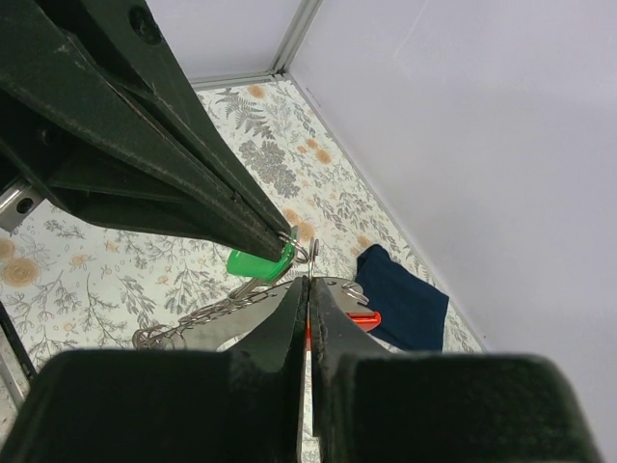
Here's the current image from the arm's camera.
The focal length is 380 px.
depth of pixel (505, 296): 775 millimeters.
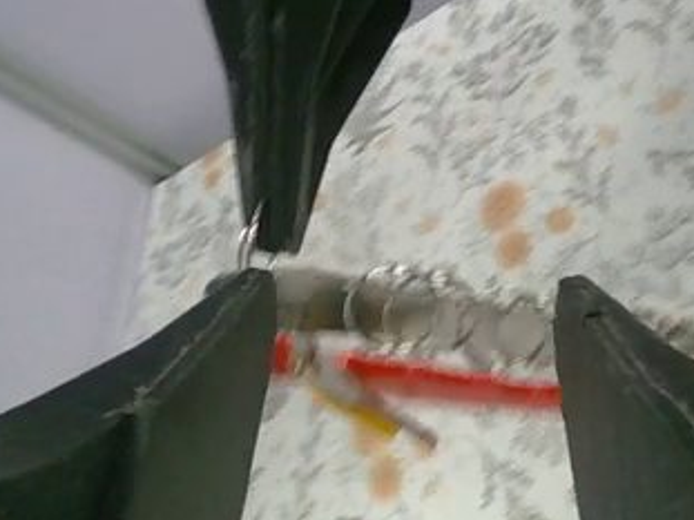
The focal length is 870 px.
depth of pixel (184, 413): 100 millimeters.
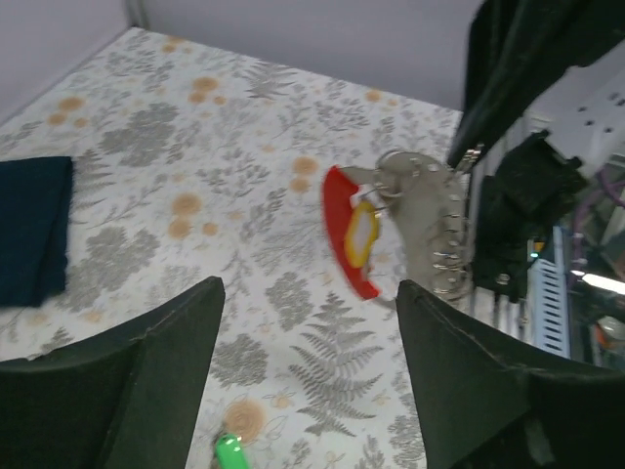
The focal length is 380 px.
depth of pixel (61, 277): 430 millimeters.
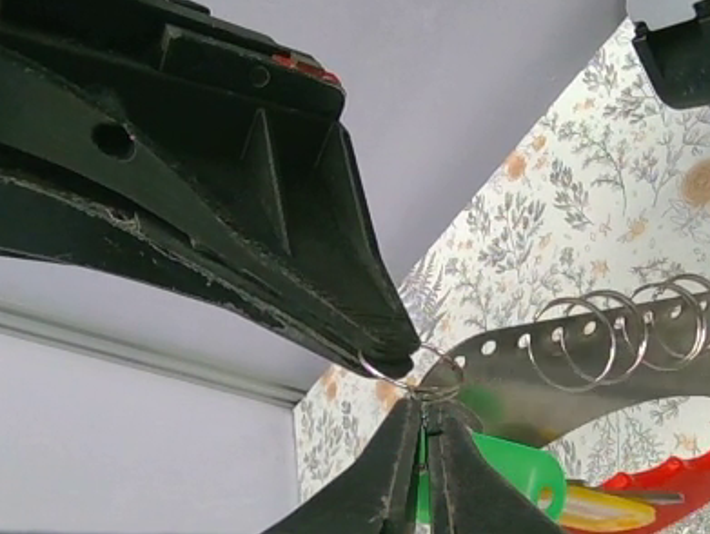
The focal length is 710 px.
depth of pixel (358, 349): 157 millimeters.
